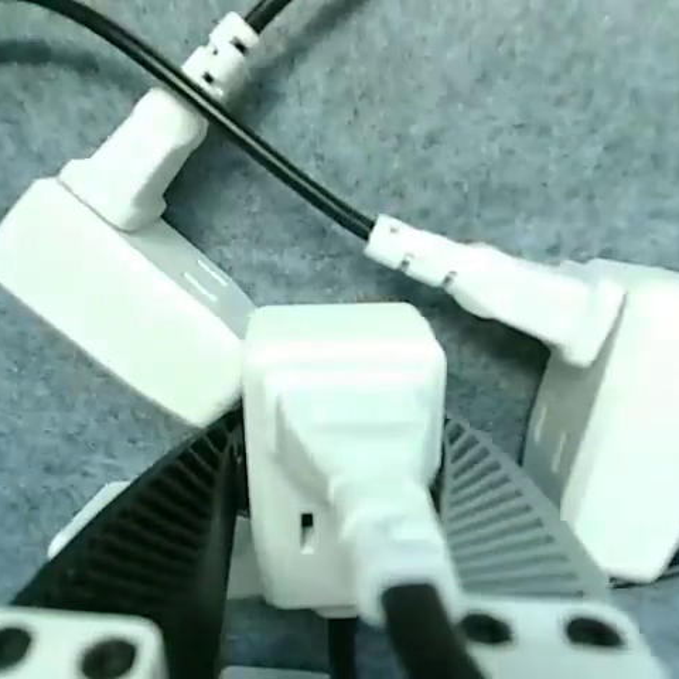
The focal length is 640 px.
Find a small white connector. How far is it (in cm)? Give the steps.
Pixel: (560, 307)
Opposite edges: (379, 216), (609, 331)
Apparent span = sqrt((609 - 379)^2 + (331 - 216)^2) = 257 px
Actual span ≈ 3.9 cm
Depth = focal length * actual span / apparent span = 640 * 3.9 / 257 = 9.7 cm
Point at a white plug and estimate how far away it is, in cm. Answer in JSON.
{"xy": [630, 430], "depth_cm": 9.4}
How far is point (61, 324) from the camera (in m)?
0.106
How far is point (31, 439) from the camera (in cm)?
15.0
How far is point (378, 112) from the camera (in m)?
0.116
